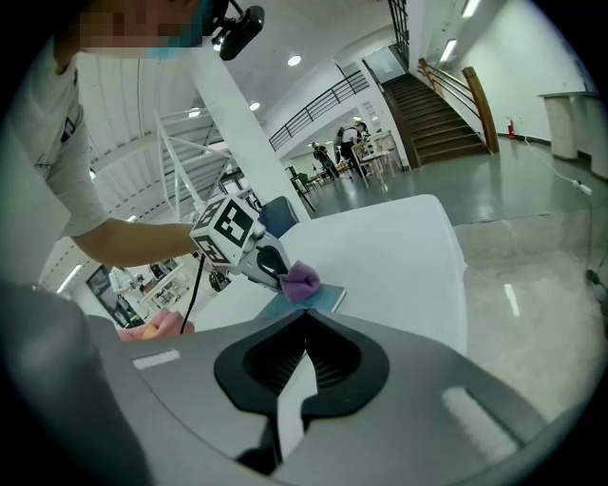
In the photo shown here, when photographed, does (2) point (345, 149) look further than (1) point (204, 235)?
Yes

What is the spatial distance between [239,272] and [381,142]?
2.900 metres

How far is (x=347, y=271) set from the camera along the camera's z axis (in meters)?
0.273

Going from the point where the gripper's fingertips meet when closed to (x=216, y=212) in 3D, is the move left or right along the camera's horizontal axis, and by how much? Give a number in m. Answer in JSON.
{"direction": "left", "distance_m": 0.114}

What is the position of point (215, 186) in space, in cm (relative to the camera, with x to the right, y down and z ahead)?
(-128.3, -74.5, 173.6)

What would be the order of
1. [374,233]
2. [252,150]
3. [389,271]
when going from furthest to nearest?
[252,150]
[374,233]
[389,271]

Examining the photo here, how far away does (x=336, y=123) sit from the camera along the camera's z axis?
4.454m

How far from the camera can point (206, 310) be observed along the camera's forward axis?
0.425m

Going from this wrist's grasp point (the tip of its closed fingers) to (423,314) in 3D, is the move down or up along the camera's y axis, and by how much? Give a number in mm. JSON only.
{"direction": "down", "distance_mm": 39}

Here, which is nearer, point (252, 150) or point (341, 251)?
point (341, 251)

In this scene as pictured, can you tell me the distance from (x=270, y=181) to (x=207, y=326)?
1.049 metres

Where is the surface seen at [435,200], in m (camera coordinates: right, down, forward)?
(0.346, -0.105, 0.304)

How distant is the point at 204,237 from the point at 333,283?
8.99 inches

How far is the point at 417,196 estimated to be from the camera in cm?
36.2

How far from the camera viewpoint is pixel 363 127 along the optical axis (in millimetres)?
2599

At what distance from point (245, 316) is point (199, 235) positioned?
23.3 centimetres

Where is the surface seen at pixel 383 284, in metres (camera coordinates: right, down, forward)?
(0.120, 0.070, 0.207)

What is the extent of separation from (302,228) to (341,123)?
583.7 cm

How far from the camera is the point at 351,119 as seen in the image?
423.6cm

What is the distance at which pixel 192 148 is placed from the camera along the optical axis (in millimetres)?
1153

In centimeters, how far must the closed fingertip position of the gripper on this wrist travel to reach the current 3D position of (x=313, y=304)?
14.4

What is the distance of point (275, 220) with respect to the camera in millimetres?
1021

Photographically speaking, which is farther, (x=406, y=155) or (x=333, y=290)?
(x=406, y=155)

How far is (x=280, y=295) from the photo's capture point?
0.300 meters

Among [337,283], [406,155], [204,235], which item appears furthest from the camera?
[406,155]

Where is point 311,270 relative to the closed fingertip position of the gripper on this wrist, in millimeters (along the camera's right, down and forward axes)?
(14, 2, 152)

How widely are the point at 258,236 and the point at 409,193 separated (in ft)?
5.510
